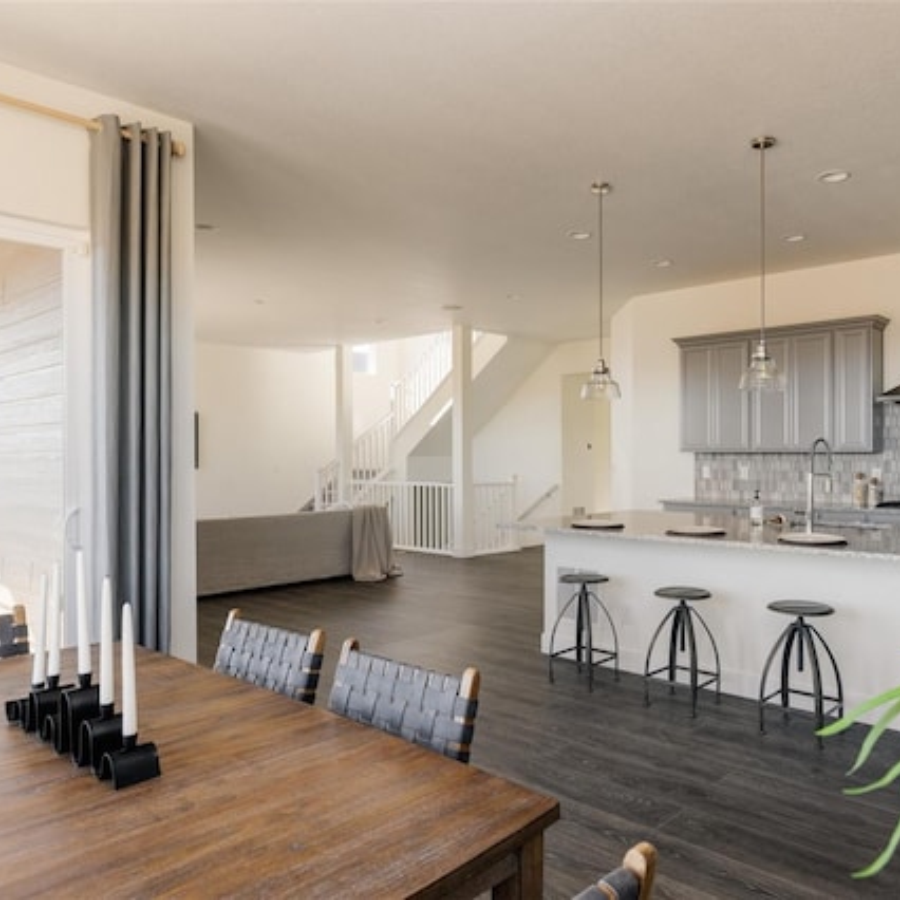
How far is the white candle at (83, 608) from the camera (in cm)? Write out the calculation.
Edges: (81, 549), (85, 681)
Physical size ≈ 27.3 cm
Size in the image = √((85 − 81)² + (681 − 549)²) = 132 px
Focal length ≈ 790 px
Depth = focal length × physical size ÷ size in the image = 790 × 27.3 ÷ 132 = 163.4 cm
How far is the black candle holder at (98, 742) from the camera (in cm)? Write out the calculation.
Edges: (93, 716), (93, 770)
Physical size ≈ 10.2 cm
Size in the image = 770 − 716 = 54 px
Depth = focal length × physical size ÷ size in the image = 790 × 10.2 ÷ 54 = 149.2 cm
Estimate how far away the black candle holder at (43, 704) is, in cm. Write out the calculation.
Edges: (46, 681), (36, 733)
Physical size ≈ 11.3 cm
Size in the image = √((46 − 36)² + (733 − 681)²) = 53 px
Depth = focal length × physical size ÷ size in the image = 790 × 11.3 ÷ 53 = 168.4 cm
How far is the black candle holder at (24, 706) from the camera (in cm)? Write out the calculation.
Edges: (31, 689), (31, 731)
Physical size ≈ 9.4 cm
Size in the image = 731 − 689 = 42 px
Depth = focal length × physical size ÷ size in the image = 790 × 9.4 ÷ 42 = 176.8 cm
